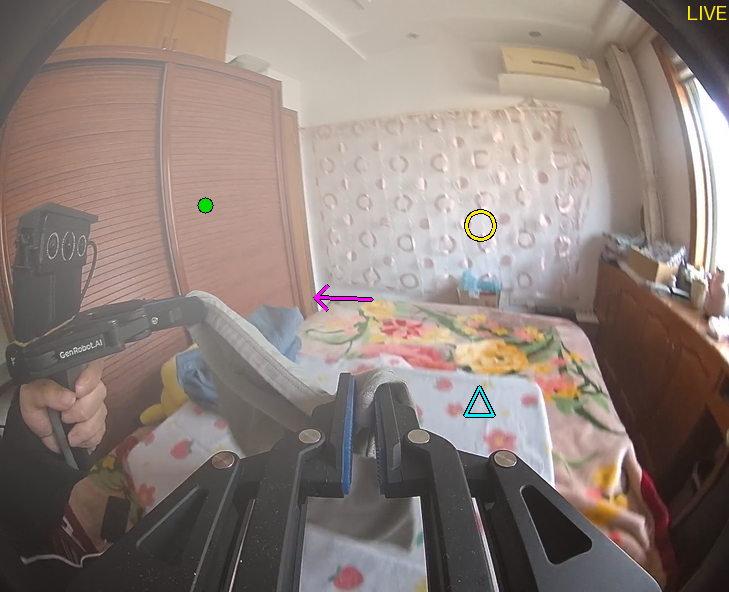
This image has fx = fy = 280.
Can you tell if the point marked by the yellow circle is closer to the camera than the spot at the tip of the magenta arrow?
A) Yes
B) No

A

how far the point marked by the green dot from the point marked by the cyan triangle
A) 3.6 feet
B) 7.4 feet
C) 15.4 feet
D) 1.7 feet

A

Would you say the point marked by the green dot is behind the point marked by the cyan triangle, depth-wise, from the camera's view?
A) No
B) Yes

B

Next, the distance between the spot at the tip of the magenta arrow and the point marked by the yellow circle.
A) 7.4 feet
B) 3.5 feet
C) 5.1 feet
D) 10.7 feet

C

